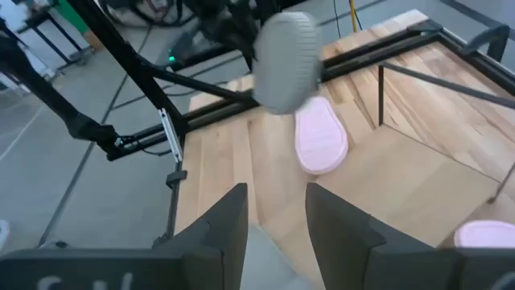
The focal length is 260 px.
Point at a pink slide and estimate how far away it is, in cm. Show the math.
Pixel: (320, 135)
Opposite edges: (296, 142), (342, 127)
Size in pixels = sqrt((342 - 296)**2 + (142 - 127)**2) = 48 px
Real size ~ 9.7 cm
Depth = focal length * real size / size in pixels = 260 * 9.7 / 48 = 52.5 cm
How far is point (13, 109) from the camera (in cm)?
494.4
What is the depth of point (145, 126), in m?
2.784
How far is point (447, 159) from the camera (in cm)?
41.6
